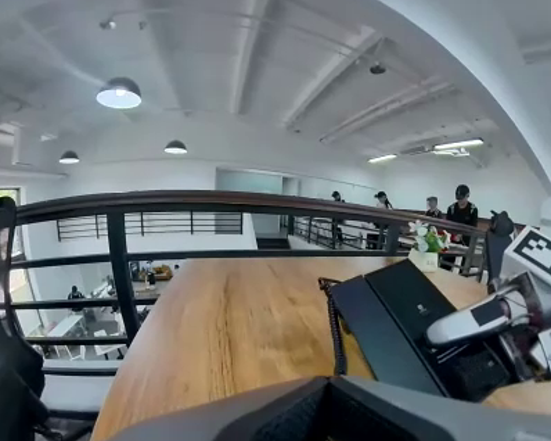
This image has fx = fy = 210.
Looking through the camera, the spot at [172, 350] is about 23.2 cm away.
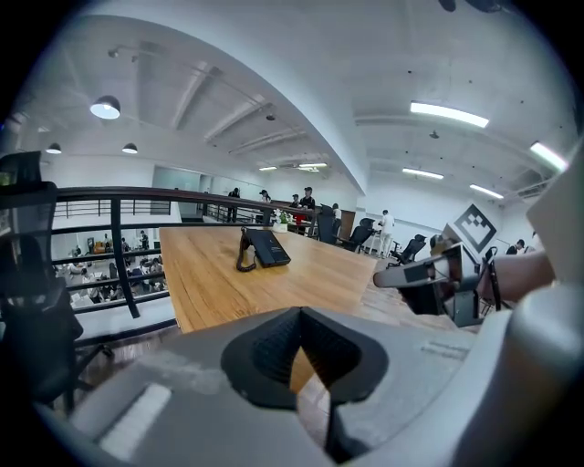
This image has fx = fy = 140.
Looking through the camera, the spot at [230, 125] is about 341.1 cm away.
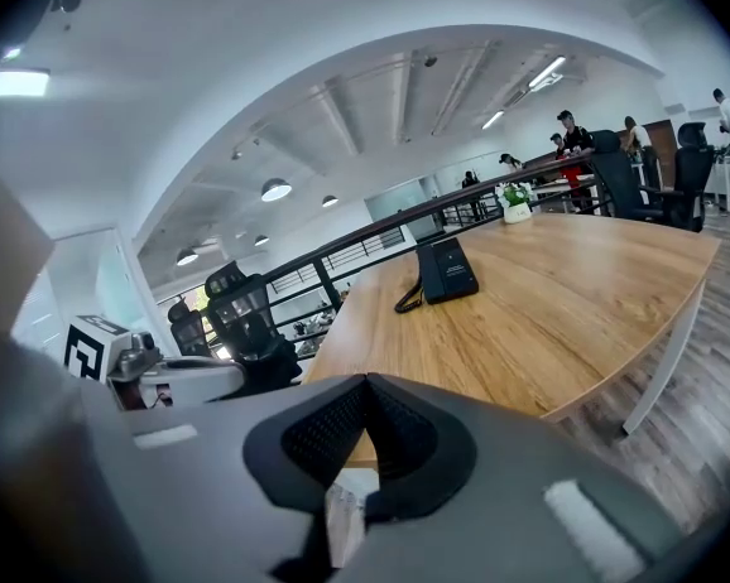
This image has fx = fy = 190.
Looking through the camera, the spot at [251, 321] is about 115.8 cm away.
